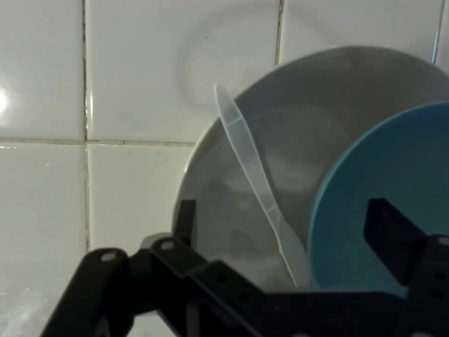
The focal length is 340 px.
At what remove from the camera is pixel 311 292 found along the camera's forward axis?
0.10 m

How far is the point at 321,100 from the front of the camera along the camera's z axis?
207mm

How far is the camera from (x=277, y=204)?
219 millimetres

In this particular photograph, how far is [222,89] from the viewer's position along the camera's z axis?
0.560ft

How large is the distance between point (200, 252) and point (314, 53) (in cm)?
12.8

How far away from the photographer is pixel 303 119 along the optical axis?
20.9 cm

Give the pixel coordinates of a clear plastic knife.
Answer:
(249, 154)

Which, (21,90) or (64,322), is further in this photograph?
(21,90)

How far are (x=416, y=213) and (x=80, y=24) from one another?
241mm

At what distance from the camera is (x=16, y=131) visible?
0.19m

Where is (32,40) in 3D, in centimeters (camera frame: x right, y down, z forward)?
(-10.1, -6.7, 18.0)

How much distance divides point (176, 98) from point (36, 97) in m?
0.08

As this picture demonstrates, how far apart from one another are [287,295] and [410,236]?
0.07 m

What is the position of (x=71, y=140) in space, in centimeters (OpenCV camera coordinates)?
(-8.7, -1.6, 19.4)

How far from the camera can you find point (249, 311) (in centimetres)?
8.0

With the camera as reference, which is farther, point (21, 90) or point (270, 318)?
point (21, 90)

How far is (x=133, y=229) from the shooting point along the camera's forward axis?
0.21 m

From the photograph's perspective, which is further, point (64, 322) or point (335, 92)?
point (335, 92)

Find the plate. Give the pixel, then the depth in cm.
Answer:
(337, 78), 20.0 cm
